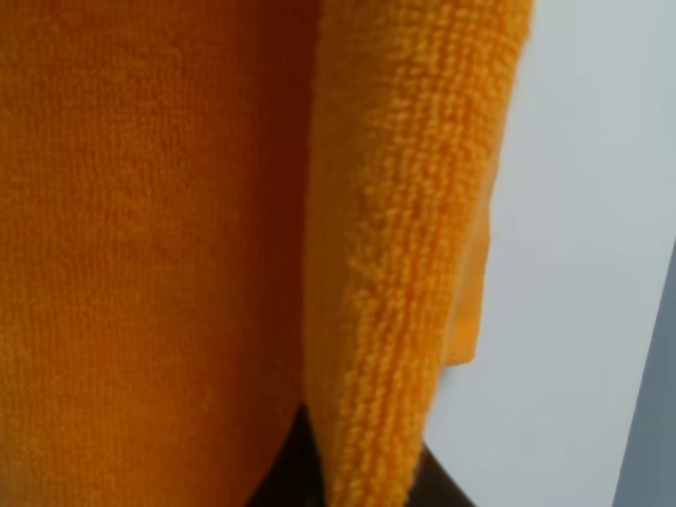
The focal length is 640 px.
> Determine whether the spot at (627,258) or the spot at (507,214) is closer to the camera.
the spot at (507,214)
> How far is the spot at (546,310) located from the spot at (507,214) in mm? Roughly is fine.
60 mm
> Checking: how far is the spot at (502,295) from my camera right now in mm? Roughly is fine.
269 mm
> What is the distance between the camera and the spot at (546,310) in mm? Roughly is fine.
289 mm
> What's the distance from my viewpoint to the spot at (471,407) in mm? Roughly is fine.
285 mm
